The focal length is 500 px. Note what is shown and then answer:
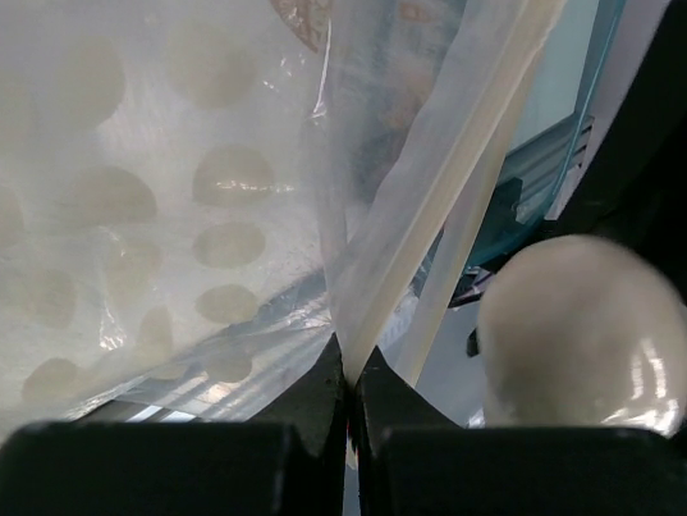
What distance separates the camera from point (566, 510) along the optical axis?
29 mm

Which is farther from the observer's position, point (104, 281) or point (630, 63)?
point (630, 63)

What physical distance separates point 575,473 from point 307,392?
67 millimetres

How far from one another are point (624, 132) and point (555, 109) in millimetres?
491

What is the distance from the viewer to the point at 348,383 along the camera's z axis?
0.340ft

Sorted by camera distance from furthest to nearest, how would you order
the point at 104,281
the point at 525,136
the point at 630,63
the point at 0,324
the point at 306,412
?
the point at 630,63 → the point at 525,136 → the point at 104,281 → the point at 0,324 → the point at 306,412

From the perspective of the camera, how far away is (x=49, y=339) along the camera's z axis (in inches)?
10.66

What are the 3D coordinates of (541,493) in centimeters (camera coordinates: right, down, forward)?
(1.2, 1.5, 3.0)

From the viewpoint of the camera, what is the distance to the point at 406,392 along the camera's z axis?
0.306 feet

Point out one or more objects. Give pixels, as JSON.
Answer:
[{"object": "radish", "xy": [582, 329]}, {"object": "zipper strip", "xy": [384, 284]}]

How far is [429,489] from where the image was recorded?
0.030 meters

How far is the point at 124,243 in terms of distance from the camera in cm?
29.2

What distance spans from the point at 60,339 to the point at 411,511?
293 millimetres

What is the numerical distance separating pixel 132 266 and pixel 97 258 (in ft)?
0.071

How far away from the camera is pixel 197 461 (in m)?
0.032

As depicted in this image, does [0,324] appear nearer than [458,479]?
No

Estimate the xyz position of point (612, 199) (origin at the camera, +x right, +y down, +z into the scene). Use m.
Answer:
(0.078, -0.017, 0.143)

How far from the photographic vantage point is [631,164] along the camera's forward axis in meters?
0.136
